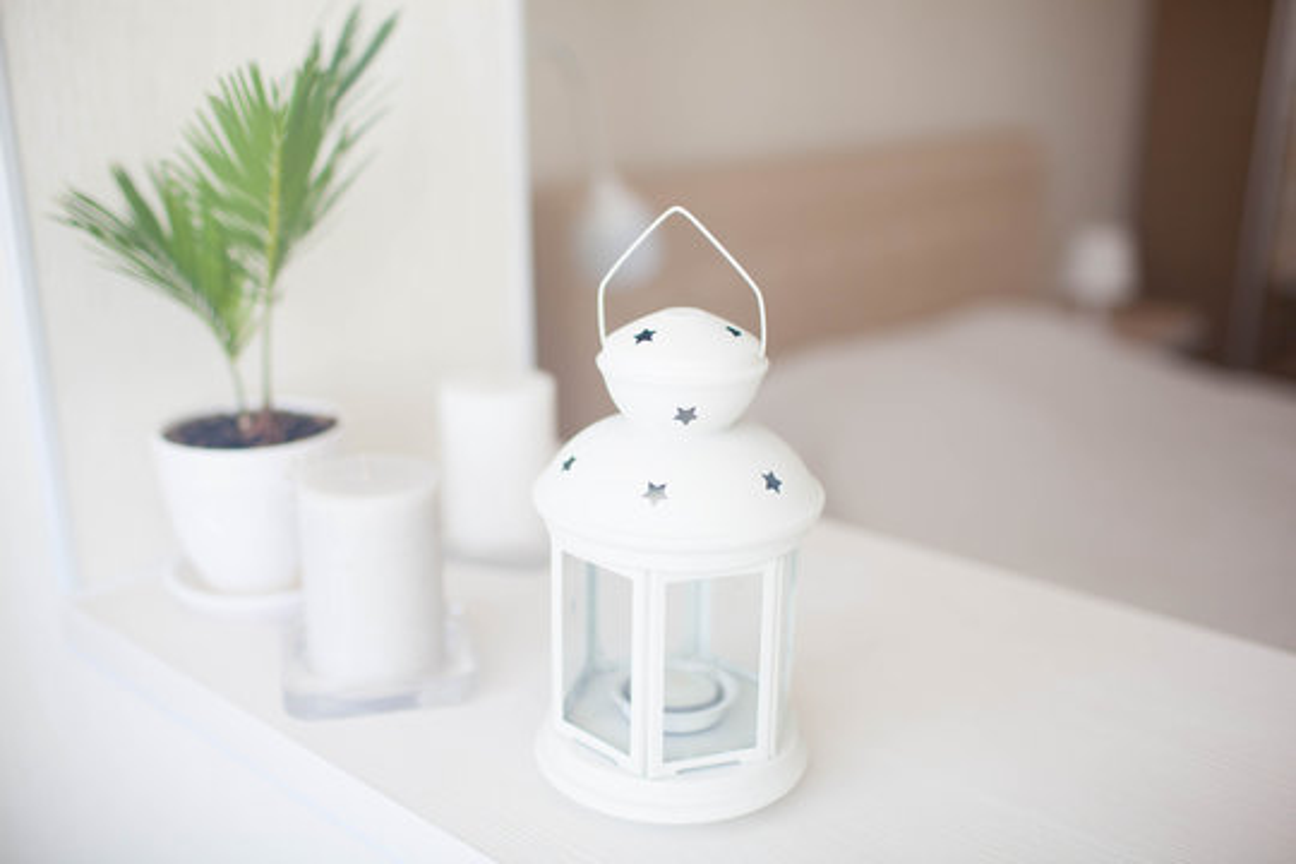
- the white pillar candle at (x=370, y=570) width across: 67 millimetres
- the white lantern at (x=675, y=577) width across: 106 millimetres
- depth reading for the potted palm plant at (x=234, y=289): 951 millimetres
- the white lantern at (x=675, y=577) longest dimension: 268 millimetres
